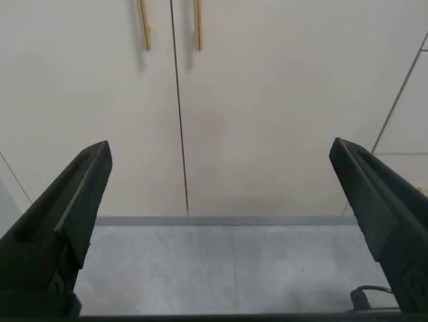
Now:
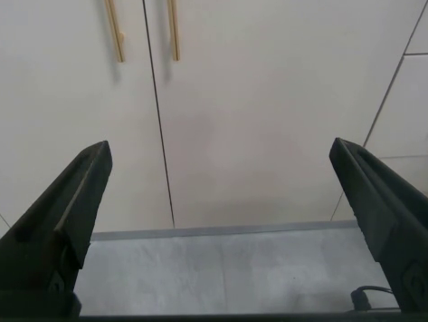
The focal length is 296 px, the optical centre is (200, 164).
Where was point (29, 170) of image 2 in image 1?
[55, 153]
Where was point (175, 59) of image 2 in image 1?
[198, 49]
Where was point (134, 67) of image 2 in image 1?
[158, 56]
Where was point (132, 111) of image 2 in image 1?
[154, 98]
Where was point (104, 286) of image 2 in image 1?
[119, 268]
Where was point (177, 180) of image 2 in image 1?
[193, 168]
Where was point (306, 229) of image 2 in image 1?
[317, 224]
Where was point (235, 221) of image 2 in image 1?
[247, 212]
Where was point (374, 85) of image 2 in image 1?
[389, 81]
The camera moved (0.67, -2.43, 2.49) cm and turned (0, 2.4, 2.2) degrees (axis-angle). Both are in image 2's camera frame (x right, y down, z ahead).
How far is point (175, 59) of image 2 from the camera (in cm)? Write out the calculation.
Match in image 1: (198, 49)
Lens distortion: small
Without the rotation = (198, 49) rotated by (0, -2.4, -2.2) degrees = (181, 49)
Parallax in y = 49 − 59 = -10 px
Pixels from centre = 49 − 164 = -115 px
Depth = (focal length × move down − pixels from centre × move ahead) / parallax = (296 × (-2.43) − (-115) × 2.49) / (-10) = (-719.28 − (-286.35)) / (-10) = -432.93 / (-10) = 43.3 cm
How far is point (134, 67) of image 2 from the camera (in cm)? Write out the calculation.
Match in image 1: (158, 56)
Lens distortion: small
Without the rotation = (158, 56) rotated by (0, -2.4, -2.2) degrees = (141, 57)
Parallax in y = 57 − 67 = -10 px
Pixels from centre = 57 − 164 = -107 px
Depth = (focal length × move down − pixels from centre × move ahead) / parallax = (296 × (-2.43) − (-107) × 2.49) / (-10) = (-719.28 − (-266.43)) / (-10) = -452.85 / (-10) = 45.3 cm
